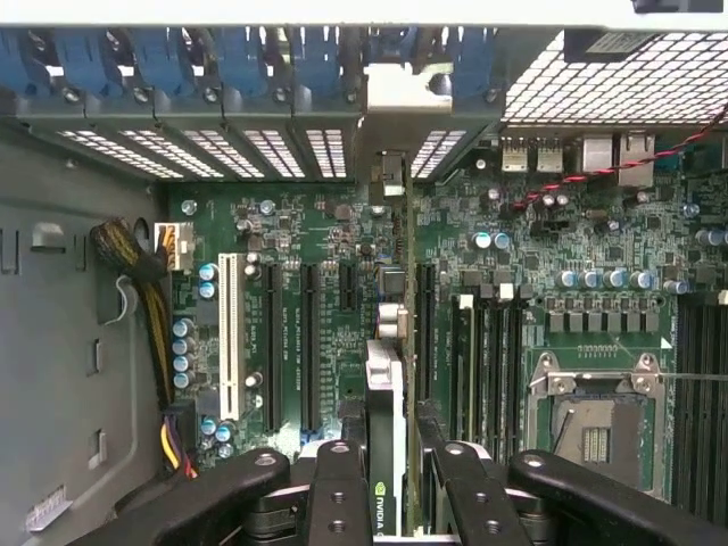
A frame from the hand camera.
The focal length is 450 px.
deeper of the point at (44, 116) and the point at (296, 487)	the point at (44, 116)
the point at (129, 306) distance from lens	0.197 meters
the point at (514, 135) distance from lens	0.217 meters
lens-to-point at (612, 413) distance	0.242 meters
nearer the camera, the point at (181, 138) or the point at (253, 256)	the point at (181, 138)
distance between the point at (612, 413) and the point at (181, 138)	0.249 meters
